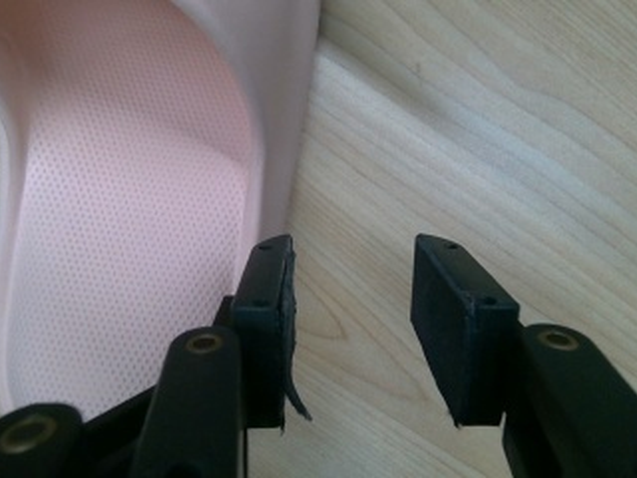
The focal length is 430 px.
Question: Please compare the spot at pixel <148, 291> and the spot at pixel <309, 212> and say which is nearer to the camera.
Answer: the spot at pixel <148, 291>

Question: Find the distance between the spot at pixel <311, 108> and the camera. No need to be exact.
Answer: approx. 0.17 m

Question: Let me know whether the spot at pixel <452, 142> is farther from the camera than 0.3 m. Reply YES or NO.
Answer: NO

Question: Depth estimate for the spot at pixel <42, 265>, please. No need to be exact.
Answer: approx. 0.13 m

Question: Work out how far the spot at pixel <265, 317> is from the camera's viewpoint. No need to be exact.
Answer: approx. 0.07 m

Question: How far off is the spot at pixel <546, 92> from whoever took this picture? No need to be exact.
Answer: approx. 0.17 m

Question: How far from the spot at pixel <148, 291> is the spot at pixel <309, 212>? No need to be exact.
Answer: approx. 0.06 m

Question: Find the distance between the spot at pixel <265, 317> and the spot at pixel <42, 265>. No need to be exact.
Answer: approx. 0.10 m

